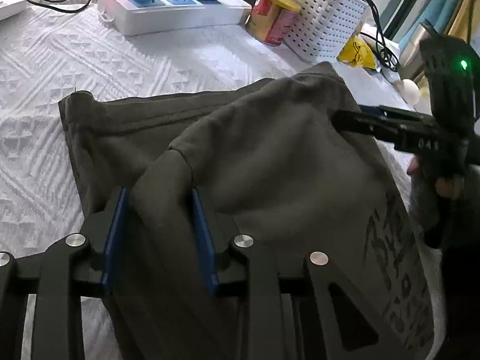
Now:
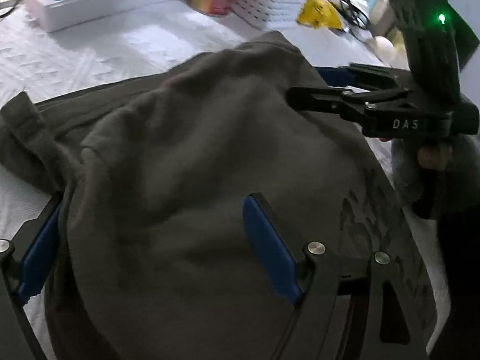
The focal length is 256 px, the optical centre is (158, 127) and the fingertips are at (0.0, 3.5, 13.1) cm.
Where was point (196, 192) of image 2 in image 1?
[261, 195]
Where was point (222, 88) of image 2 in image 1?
[282, 111]
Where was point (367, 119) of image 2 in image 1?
[399, 136]
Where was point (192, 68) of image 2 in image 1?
[261, 90]
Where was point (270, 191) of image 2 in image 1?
[315, 201]
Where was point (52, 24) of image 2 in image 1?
[131, 28]
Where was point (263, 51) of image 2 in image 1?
[316, 83]
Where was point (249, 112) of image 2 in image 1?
[303, 134]
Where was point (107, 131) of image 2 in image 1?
[194, 136]
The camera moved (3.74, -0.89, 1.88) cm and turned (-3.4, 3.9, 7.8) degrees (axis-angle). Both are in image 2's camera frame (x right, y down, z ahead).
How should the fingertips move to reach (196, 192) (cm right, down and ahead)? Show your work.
In image 1: (261, 195)
Lens distortion: too large to triangulate
Depth by eye ~ 12.4 cm
Right of the camera ~ 1.9 cm
Down from the camera ~ 3.3 cm
From the fingertips = (right, down, depth) - fingertips = (1.9, 3.3, 12.4) - (0.0, 3.5, 13.1) = (1.9, -0.2, -0.7) cm
If I closed now, would that point be between the fingertips? yes
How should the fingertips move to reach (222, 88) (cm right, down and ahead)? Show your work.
In image 1: (282, 111)
Lens distortion: too large to triangulate
Depth by eye ~ 16.6 cm
Right of the camera = (x - centre x) * depth / focal length = (222 - 158) * 16.6 / 256 = 4.2 cm
Down from the camera = (y - centre y) * depth / focal length = (88 - 127) * 16.6 / 256 = -2.5 cm
From the fingertips = (right, down, depth) - fingertips = (4.2, -2.5, 16.6) - (0.0, 3.5, 13.1) = (4.2, -6.0, 3.5) cm
If I closed now, would that point be between the fingertips? no
